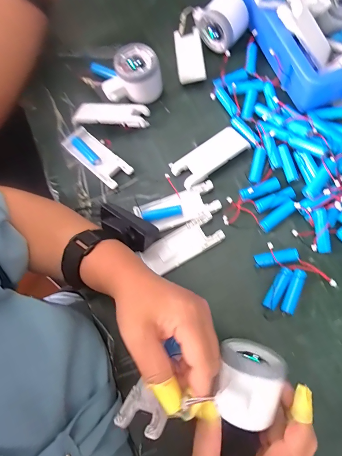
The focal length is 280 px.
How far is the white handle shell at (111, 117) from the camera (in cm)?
40.8
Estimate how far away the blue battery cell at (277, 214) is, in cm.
34.8
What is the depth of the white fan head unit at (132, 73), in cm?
40.3
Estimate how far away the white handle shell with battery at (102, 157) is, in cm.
38.9
